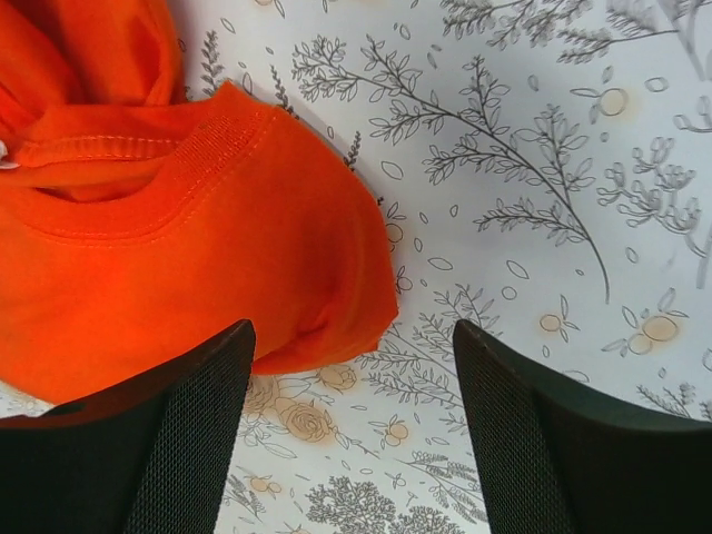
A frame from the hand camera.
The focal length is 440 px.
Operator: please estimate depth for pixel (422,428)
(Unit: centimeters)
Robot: Approximately 22.7 centimeters.
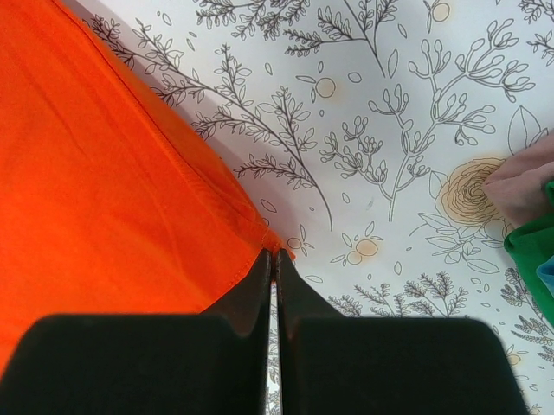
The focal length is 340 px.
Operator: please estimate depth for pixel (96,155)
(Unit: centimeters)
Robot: Approximately 17.0 centimeters.
